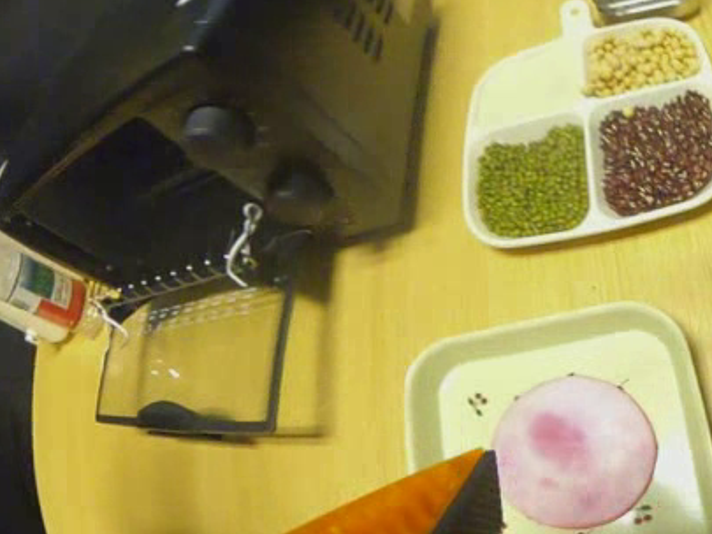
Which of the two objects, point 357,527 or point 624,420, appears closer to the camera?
point 357,527

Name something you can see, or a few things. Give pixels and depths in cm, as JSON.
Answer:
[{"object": "pale square plate", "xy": [688, 396], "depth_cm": 21.5}, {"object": "black electric oven", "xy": [280, 81], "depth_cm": 27.8}, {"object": "divided dish", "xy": [595, 143], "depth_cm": 30.4}]

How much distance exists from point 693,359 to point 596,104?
0.187 metres

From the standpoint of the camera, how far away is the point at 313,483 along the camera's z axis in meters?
0.358

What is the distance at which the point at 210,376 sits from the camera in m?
0.499

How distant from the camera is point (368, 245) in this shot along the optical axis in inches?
15.91

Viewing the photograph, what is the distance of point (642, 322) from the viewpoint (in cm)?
24.5

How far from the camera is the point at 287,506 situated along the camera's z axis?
14.53 inches

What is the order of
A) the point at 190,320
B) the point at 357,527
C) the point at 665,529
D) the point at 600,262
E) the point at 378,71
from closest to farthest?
the point at 357,527, the point at 665,529, the point at 600,262, the point at 378,71, the point at 190,320

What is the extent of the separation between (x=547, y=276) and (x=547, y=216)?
40 millimetres

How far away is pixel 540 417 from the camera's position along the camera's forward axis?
0.864 ft

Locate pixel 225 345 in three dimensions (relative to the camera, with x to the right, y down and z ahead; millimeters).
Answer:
(-123, 77, 496)

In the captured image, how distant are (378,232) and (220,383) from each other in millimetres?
218

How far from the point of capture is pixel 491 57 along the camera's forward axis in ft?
1.341

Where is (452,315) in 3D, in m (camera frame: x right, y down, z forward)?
(0.057, 0.033, 0.333)

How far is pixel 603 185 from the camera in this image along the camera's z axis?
0.956 ft

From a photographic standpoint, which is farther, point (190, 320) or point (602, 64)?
point (190, 320)

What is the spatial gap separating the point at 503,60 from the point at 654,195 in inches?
7.18
